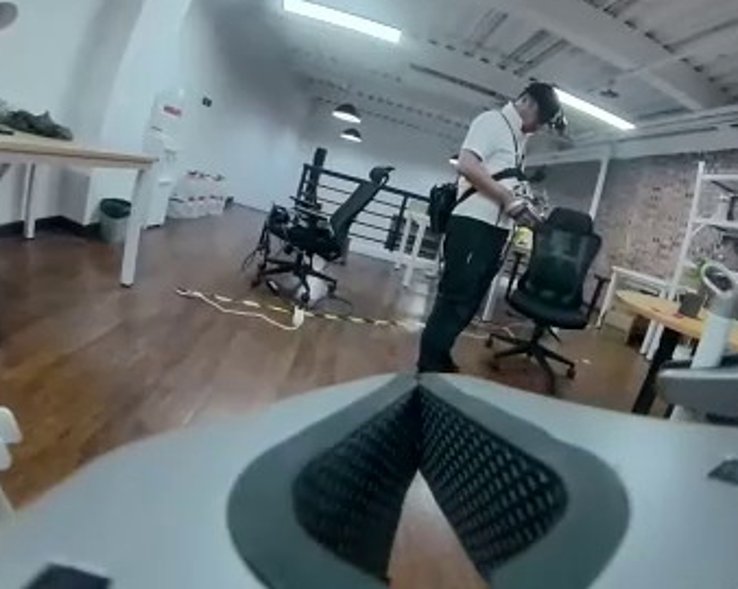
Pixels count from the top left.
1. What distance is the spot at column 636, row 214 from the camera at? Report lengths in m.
5.16 m
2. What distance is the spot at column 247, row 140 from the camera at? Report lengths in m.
7.74 m
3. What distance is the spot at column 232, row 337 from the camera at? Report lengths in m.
2.68 m
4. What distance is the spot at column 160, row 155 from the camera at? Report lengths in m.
4.11 m
